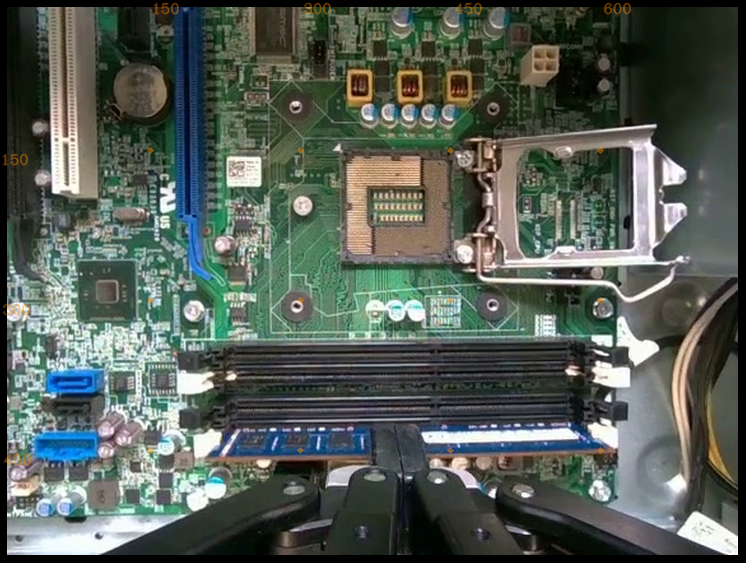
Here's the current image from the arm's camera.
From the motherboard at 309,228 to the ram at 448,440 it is 92mm.
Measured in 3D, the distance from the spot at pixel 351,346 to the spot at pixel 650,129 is 128mm.
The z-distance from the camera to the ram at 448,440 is 174mm.
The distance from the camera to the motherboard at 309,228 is 192mm.
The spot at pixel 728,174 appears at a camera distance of 154mm.
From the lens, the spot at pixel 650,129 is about 172mm away.
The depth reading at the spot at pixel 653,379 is 211mm.
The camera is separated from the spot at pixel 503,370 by 192mm.
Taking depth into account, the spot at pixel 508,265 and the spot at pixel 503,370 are 41mm apart.
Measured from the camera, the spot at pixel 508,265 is 186mm away.
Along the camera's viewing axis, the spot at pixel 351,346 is 188mm out.
